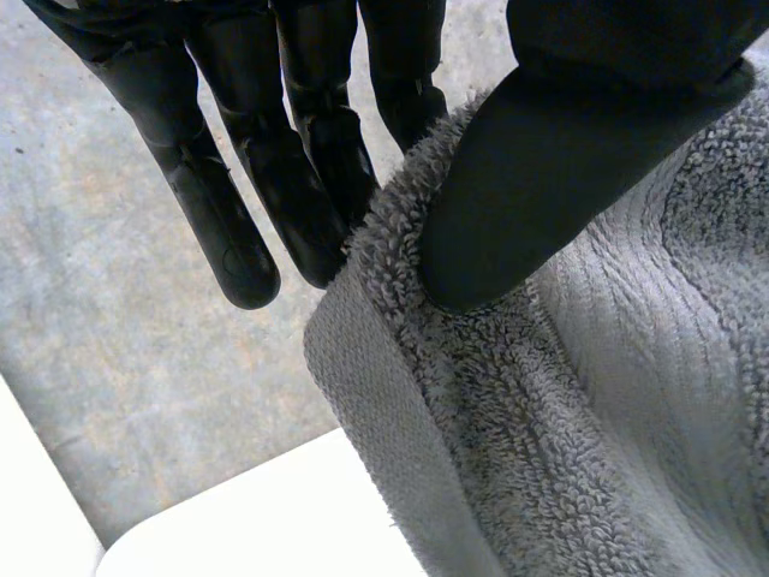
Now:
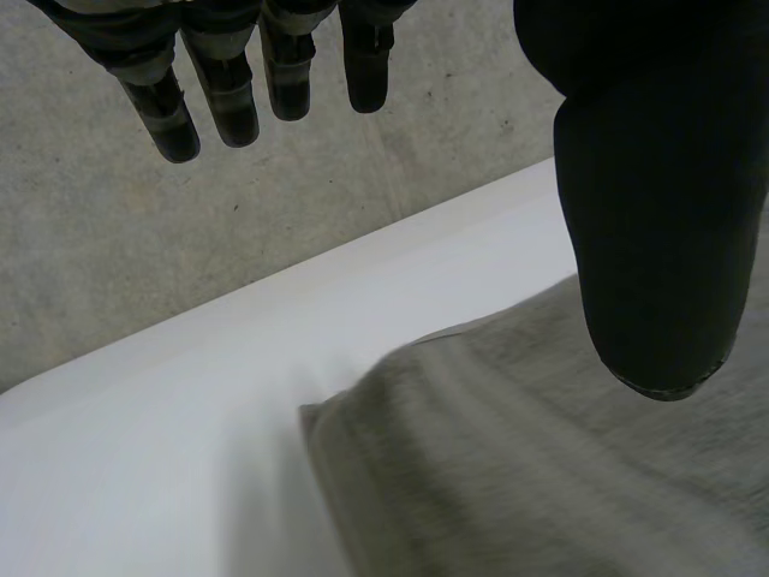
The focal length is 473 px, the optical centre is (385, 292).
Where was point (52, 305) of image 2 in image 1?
[166, 453]
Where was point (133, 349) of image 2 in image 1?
[240, 502]
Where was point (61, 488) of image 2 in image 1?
out of view
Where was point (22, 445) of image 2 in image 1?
out of view
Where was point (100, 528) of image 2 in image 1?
out of view
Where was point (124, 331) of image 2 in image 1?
[226, 474]
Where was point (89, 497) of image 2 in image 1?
out of view
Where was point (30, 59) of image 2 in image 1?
[167, 244]
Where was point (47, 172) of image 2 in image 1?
[172, 336]
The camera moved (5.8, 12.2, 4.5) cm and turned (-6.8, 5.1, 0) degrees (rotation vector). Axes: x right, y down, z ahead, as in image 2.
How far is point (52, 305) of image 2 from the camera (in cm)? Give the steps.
In image 1: (166, 453)
Lens distortion: small
Without the rotation = (166, 453) rotated by (6.8, -5.1, 0) degrees = (121, 398)
Shift in y = 398 - 305 = 93 px
Pixels from centre = 398 - 292 = 106 px
Depth = (focal length * move down - pixels from centre * move ahead) / shift = (473 * 12.2 - 106 * 4.5) / 93 = (5770.6 - 477) / 93 = 5293.6 / 93 = 56.9 cm
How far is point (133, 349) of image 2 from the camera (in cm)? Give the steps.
In image 1: (240, 502)
Lens distortion: small
Without the rotation = (240, 502) rotated by (6.8, -5.1, 0) degrees = (200, 443)
Shift in y = 443 - 349 = 94 px
Pixels from centre = 443 - 292 = 151 px
Depth = (focal length * move down - pixels from centre * move ahead) / shift = (473 * 12.2 - 151 * 4.5) / 94 = (5770.6 - 679.5) / 94 = 5091.1 / 94 = 54.2 cm
